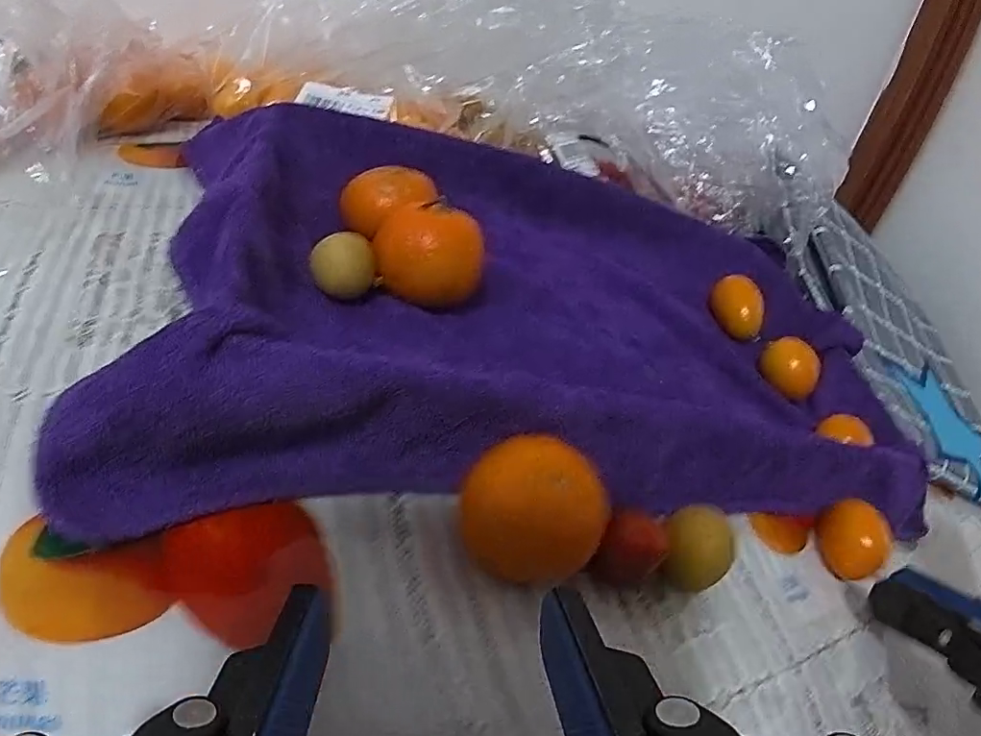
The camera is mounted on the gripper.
Query: How wide is the small brown round fruit near (340, 261), for grasping purposes?
Options: 1.2 cm | 2.3 cm | 8.1 cm | 4.3 cm
Result: 2.3 cm
Query: How far off is the small brown round fruit near (340, 261) from whoever took this picture?
Options: 11.7 cm | 20.0 cm | 6.8 cm | 4.0 cm
Result: 20.0 cm
